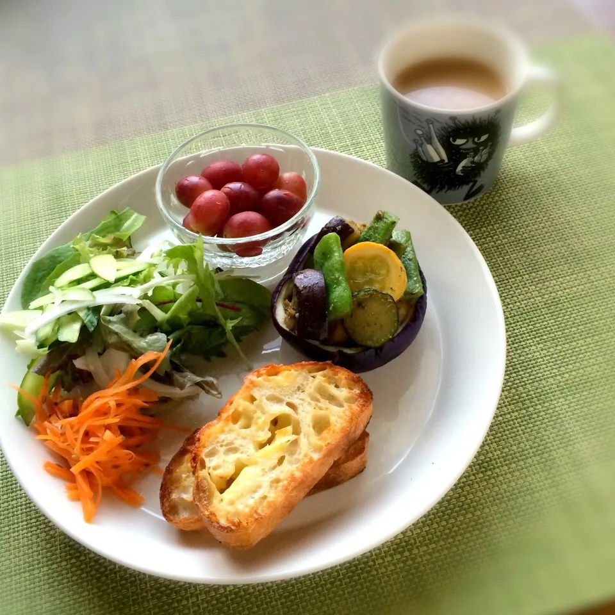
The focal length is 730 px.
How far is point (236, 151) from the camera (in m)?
0.414
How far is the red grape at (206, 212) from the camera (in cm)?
37.4
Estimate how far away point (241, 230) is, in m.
0.373
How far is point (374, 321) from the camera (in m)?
0.345
